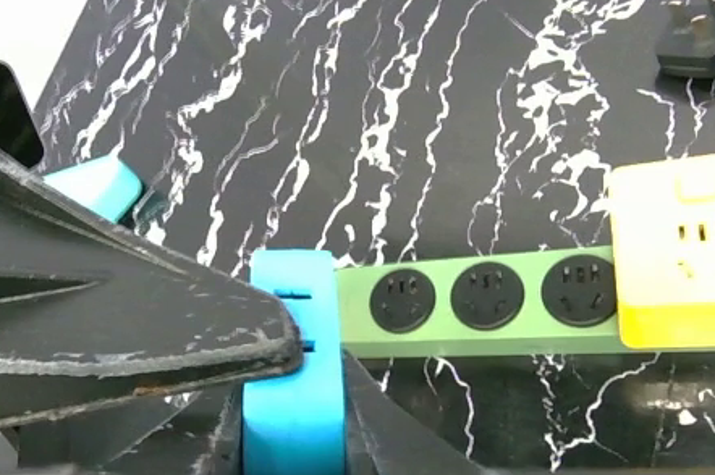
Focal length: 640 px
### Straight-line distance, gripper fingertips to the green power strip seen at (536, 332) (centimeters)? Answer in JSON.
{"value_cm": 19.3}

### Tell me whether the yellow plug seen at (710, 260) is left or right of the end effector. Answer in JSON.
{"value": "right"}

